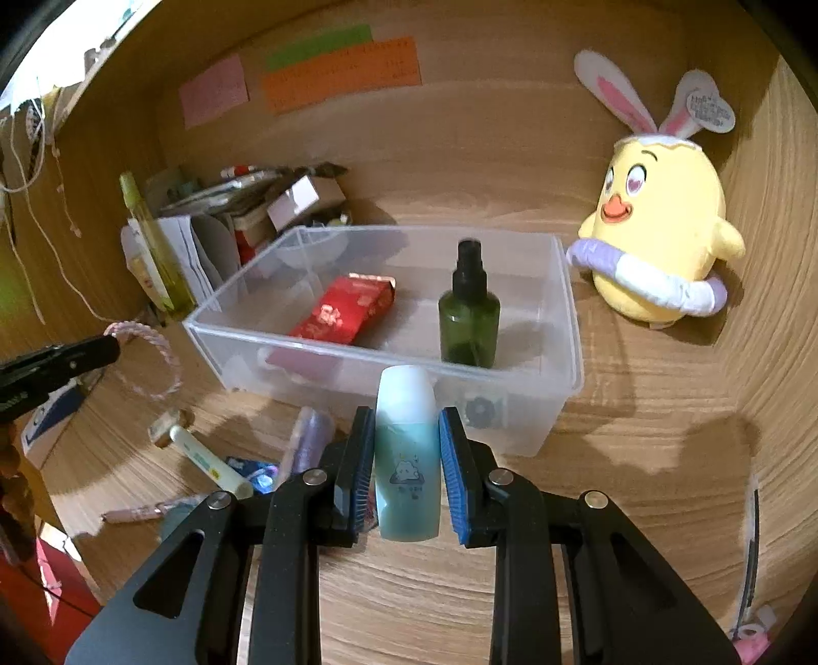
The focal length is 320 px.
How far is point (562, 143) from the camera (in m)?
0.27
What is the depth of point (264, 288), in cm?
27.2
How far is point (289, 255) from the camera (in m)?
0.30
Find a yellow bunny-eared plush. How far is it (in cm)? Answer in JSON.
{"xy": [659, 240], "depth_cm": 17.0}
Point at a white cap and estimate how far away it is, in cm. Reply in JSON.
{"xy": [406, 396], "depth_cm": 11.3}
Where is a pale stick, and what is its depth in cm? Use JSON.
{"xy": [205, 460], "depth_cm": 17.0}
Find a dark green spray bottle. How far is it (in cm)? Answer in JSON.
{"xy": [470, 315], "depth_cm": 19.5}
